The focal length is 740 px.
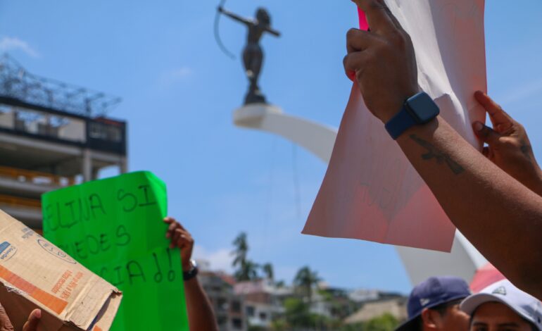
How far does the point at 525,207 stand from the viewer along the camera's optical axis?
1.05m

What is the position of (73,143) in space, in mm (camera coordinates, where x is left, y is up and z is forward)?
(12353, 1387, 46562)

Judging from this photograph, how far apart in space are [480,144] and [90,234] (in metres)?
1.33

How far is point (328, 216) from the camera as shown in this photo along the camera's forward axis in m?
1.30

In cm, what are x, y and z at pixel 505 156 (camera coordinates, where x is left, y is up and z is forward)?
(-48, 2, 152)

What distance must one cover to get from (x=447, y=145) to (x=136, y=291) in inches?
53.2

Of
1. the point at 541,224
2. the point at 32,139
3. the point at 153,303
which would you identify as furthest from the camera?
the point at 32,139

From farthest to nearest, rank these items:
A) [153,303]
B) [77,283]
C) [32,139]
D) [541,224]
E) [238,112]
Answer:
[32,139] → [238,112] → [153,303] → [77,283] → [541,224]

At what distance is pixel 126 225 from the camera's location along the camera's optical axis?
231cm

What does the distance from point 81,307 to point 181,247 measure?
38.7 inches

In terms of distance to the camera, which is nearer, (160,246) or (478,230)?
(478,230)

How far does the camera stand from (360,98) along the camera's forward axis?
1.32 meters

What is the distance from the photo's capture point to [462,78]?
1.46 m

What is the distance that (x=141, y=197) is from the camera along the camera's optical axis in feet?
7.62

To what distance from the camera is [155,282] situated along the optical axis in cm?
221

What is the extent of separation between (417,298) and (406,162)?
1277 millimetres

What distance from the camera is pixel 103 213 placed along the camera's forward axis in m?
2.34

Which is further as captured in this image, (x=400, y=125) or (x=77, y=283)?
(x=77, y=283)

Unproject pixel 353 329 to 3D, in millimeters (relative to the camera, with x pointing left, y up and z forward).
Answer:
(-8849, -17510, 79625)

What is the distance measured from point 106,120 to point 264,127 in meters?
31.4

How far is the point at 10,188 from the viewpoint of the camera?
41.6 m

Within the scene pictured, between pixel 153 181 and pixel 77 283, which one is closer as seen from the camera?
pixel 77 283

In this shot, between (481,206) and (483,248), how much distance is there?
0.06 m
